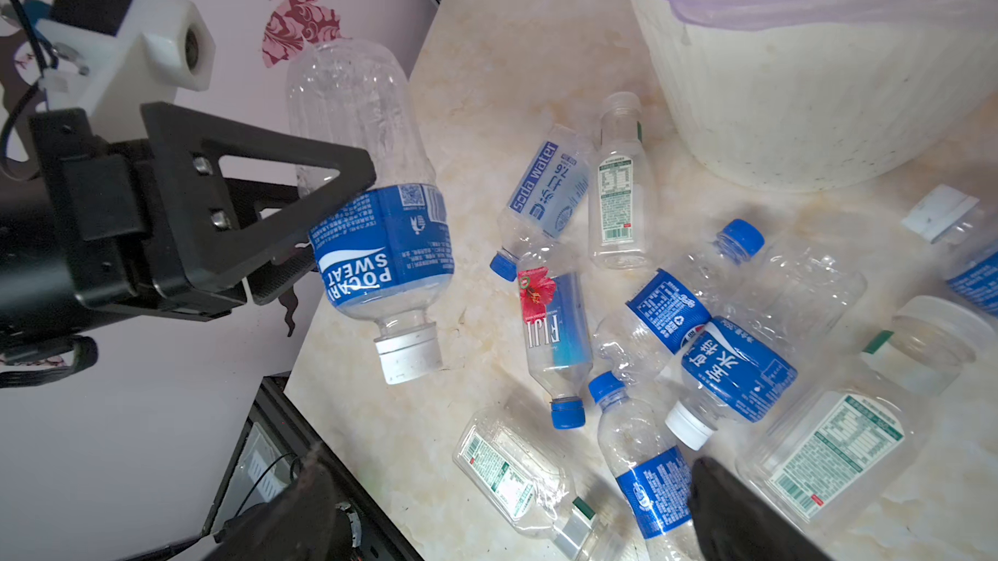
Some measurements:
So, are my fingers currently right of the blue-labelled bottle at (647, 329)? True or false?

False.

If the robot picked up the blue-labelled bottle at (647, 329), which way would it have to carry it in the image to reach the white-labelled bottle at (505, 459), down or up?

Down.

